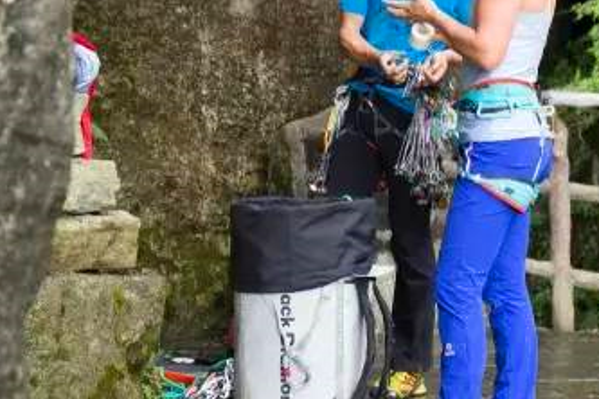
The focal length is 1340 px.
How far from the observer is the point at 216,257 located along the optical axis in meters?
6.27

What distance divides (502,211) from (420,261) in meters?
0.89

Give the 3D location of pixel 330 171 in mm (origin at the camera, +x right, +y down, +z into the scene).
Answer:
(104, -94, 4535)

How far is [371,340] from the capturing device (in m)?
3.79

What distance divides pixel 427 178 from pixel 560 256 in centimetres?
314

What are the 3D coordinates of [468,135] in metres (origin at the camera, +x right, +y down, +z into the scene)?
(0.48, -0.18, 3.79)

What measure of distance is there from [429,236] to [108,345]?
128cm

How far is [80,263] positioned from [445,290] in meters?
1.06

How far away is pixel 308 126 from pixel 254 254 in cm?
264

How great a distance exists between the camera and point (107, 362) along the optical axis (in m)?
3.91

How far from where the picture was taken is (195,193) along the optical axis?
6209mm

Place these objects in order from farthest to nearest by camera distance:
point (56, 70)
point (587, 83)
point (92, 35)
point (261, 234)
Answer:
point (587, 83) → point (92, 35) → point (261, 234) → point (56, 70)

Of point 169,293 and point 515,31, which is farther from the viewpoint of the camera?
point 169,293

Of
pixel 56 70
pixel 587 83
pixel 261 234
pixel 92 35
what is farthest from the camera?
pixel 587 83

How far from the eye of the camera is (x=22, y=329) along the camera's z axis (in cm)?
181

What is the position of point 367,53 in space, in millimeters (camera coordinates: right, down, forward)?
(222, -478, 4348)

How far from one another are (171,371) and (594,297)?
9.84m

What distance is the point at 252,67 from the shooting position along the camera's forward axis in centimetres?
629

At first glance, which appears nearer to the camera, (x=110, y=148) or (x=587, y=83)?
(x=110, y=148)

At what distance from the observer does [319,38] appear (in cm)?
646

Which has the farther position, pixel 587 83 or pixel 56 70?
pixel 587 83

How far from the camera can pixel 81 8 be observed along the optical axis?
5826mm

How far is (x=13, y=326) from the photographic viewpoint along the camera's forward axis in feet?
5.79
